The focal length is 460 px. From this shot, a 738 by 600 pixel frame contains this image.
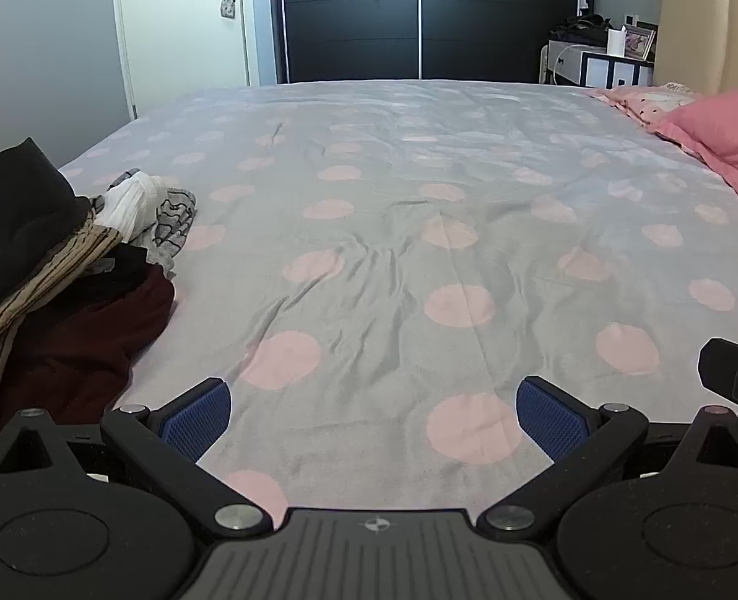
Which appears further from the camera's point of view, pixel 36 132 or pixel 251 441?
pixel 36 132

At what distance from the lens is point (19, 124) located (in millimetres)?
1557

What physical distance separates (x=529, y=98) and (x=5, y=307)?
144.3 centimetres

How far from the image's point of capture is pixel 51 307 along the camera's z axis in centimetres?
37.5

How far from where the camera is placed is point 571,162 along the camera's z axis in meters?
0.820

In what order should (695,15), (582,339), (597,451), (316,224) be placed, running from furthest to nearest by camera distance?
(695,15) → (316,224) → (582,339) → (597,451)

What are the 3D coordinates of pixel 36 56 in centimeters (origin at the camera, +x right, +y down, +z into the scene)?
(-160.5, -113.1, 155.8)

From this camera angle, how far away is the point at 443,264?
1.747 feet

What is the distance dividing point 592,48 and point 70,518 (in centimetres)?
226.7

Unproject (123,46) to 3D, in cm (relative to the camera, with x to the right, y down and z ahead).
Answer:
(-152.9, -153.0, 225.0)

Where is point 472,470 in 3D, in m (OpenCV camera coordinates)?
(0.073, 0.123, 0.312)

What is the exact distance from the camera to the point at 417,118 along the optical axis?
1081 millimetres

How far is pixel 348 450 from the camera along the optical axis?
0.331 meters

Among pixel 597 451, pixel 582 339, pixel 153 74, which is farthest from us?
pixel 153 74

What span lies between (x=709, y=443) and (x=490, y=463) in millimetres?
250

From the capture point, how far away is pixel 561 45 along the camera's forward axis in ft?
5.902

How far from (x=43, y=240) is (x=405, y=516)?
0.458m

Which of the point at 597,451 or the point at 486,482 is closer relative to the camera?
the point at 597,451

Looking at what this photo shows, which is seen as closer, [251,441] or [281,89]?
[251,441]

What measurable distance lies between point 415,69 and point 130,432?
104.58 inches

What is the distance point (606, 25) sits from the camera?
185.1cm

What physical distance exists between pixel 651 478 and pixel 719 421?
0.036m

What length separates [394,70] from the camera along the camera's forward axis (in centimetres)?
238.5
